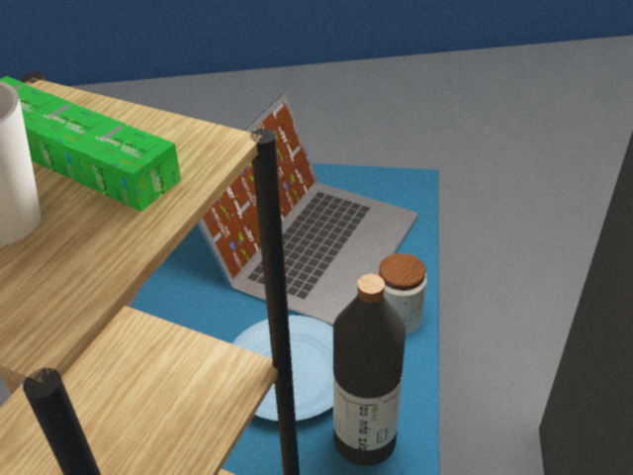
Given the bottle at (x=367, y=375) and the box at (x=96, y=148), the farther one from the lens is the bottle.
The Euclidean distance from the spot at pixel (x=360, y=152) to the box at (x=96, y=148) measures 2.58m.
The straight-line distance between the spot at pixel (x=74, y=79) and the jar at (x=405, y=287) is 2.82m.
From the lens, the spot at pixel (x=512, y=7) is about 3.56m away.
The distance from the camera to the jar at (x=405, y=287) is 1.10m.
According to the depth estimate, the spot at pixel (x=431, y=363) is 1.14m from the camera.
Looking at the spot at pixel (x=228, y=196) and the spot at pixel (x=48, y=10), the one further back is the spot at pixel (x=48, y=10).
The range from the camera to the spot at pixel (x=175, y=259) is 1.32m.
